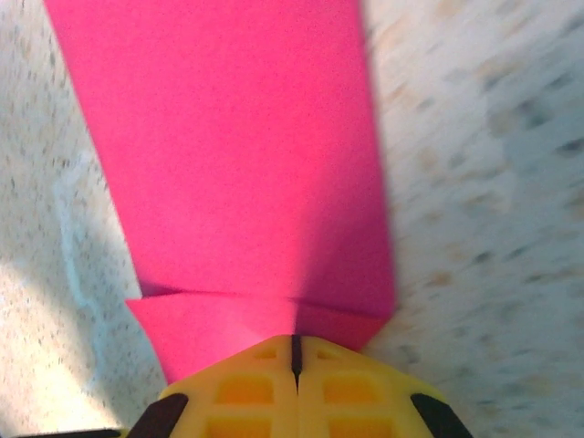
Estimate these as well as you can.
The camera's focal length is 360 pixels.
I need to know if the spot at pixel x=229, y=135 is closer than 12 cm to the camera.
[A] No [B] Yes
[B]
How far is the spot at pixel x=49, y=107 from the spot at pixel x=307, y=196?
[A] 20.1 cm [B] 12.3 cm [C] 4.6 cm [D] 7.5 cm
[B]
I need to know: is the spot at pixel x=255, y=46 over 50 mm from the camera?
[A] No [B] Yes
[B]
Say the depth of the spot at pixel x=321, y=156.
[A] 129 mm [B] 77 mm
[B]
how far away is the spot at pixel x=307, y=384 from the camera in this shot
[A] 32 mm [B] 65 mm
[B]
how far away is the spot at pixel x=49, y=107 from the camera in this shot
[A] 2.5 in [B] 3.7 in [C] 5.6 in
[C]
